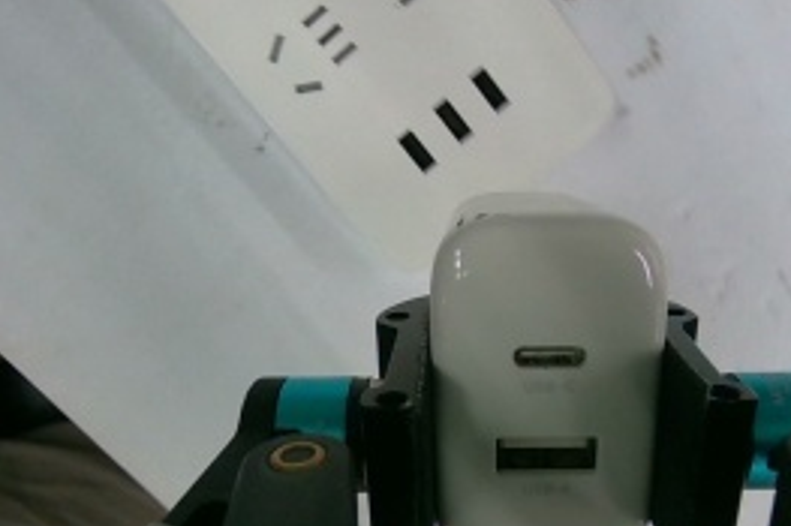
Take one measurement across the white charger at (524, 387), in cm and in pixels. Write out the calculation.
Actual span ≈ 3.2 cm
Endpoints: (437, 387), (657, 387)
Span in the image = 657 - 437 = 220 px
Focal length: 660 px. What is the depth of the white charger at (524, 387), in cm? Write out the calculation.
Distance from the camera = focal length · actual span / span in the image = 660 · 3.2 / 220 = 9.6 cm
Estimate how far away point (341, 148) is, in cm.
19.3
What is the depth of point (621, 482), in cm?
9.8
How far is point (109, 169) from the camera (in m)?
0.218
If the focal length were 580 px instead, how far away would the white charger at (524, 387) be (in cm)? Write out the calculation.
Distance from the camera = focal length · actual span / span in the image = 580 · 3.2 / 220 = 8.4 cm
